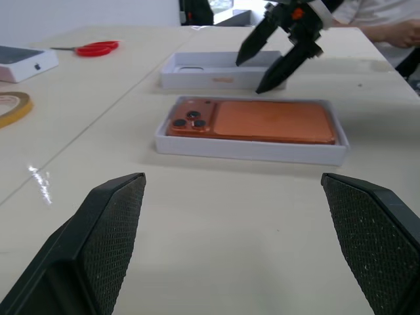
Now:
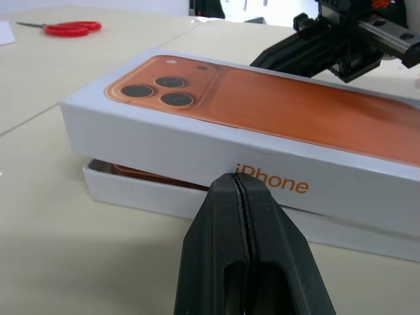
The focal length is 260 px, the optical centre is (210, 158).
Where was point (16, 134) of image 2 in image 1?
[95, 126]
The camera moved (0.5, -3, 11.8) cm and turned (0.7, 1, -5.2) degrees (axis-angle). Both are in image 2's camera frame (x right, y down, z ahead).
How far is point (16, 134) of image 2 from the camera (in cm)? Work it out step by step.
Same point in image 1: (95, 126)
Lens distortion: too large to triangulate
Estimated depth: about 19.4 cm
